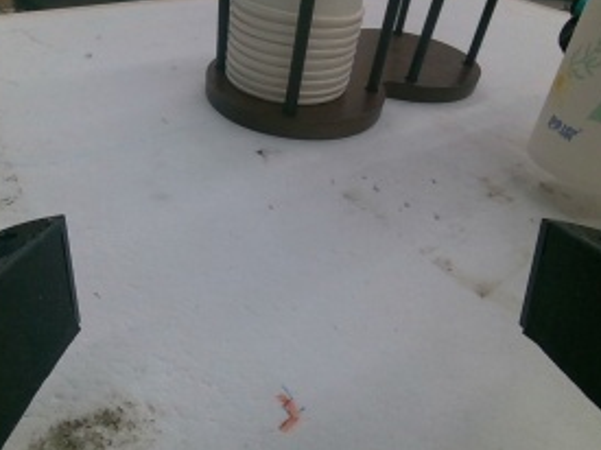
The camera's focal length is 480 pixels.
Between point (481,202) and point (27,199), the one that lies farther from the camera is point (481,202).
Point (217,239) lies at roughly 18.3 centimeters from the camera.
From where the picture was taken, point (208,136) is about 24.1 centimeters away.
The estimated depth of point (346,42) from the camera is 25.2 centimeters.
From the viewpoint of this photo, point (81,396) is 12.4 centimeters away.
